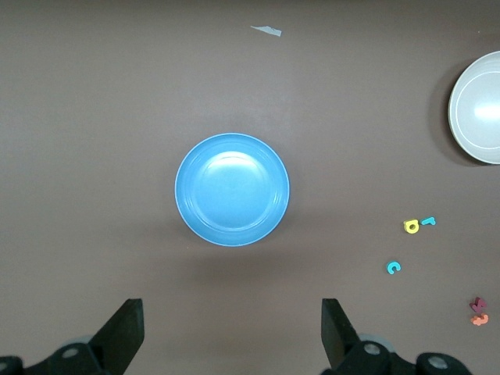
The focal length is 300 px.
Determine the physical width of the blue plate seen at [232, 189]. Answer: About 19.8 centimetres across.
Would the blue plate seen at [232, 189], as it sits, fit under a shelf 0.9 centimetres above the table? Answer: No
